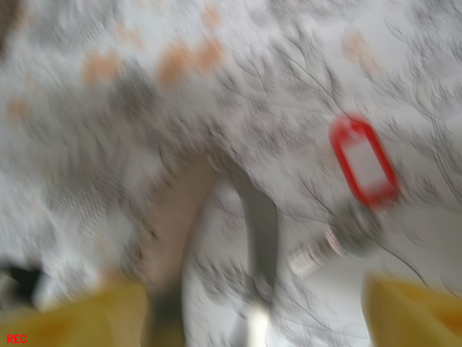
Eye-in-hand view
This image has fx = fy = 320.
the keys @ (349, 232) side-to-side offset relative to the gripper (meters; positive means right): +0.048
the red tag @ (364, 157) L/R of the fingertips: right
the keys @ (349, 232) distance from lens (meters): 0.160
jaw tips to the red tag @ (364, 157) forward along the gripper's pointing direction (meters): 0.082
